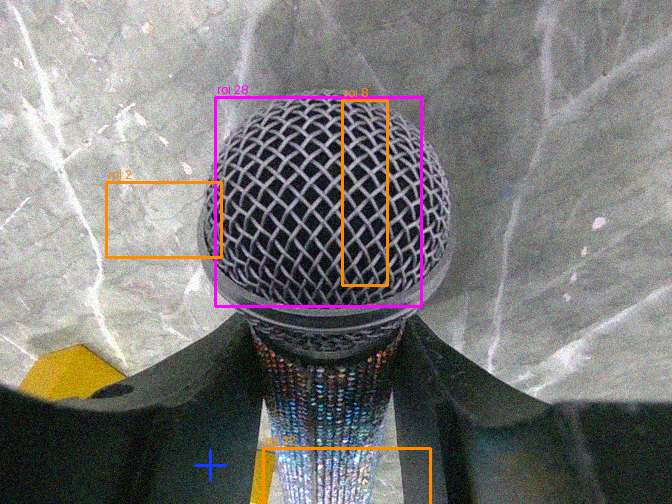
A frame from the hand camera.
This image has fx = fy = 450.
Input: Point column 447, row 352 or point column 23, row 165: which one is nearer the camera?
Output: point column 447, row 352
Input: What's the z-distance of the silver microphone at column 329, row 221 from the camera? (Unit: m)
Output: 0.079
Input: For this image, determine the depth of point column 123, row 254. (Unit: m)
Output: 0.143
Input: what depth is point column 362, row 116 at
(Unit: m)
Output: 0.086
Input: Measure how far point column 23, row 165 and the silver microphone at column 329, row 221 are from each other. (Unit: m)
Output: 0.096
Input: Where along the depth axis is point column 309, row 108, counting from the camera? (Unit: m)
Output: 0.086
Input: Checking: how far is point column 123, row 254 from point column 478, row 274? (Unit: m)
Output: 0.110
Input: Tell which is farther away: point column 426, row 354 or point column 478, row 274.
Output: point column 478, row 274
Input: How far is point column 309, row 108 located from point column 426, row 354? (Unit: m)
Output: 0.056
